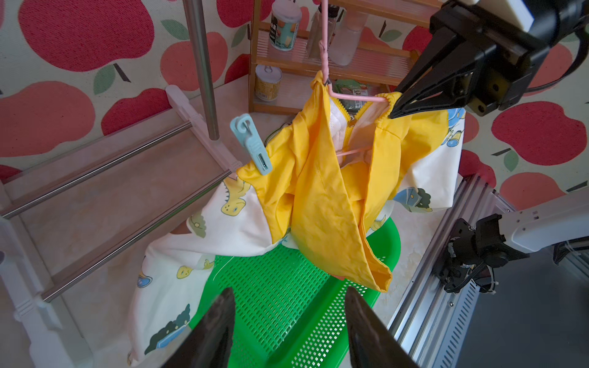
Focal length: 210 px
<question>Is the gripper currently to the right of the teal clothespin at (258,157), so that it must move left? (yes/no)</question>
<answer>Yes</answer>
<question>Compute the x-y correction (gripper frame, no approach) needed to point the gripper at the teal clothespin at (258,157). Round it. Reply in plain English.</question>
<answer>The sideways and vertical offset from the gripper's axis to the teal clothespin at (258,157) is 3 cm to the left and 2 cm up.</answer>
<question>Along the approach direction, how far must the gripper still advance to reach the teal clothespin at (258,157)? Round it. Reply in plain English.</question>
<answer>The forward offset of the teal clothespin at (258,157) from the gripper's fingertips along the tool axis is 11 cm.</answer>
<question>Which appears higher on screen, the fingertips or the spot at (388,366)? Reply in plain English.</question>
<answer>The fingertips are higher in the photo.</answer>
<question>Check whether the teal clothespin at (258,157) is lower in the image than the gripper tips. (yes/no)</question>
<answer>No.</answer>
